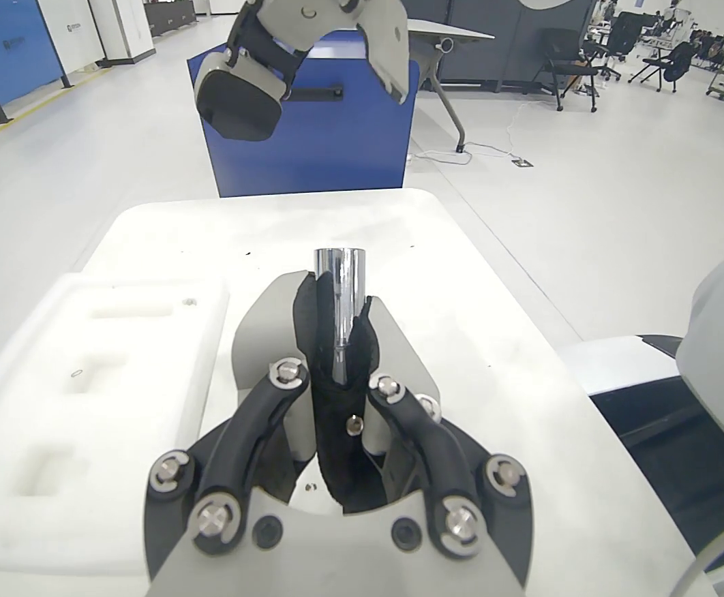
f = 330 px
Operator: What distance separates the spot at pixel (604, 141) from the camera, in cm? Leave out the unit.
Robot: 290.3
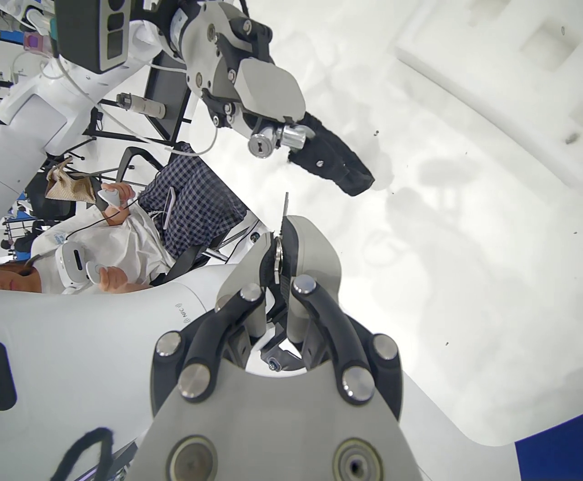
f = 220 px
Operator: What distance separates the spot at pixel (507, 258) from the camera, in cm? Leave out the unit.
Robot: 29.3
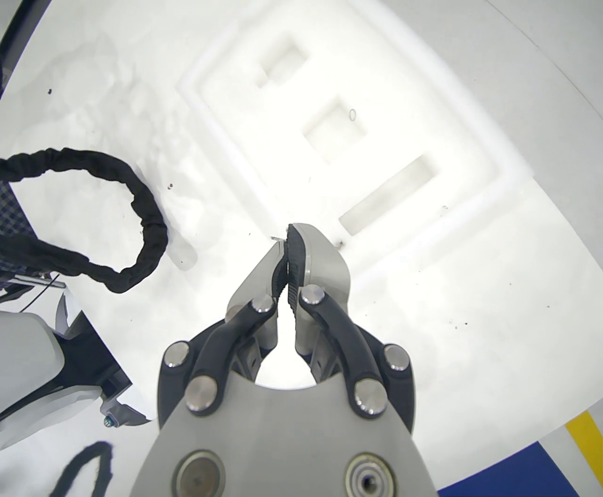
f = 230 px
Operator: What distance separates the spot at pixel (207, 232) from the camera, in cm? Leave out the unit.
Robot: 29.9
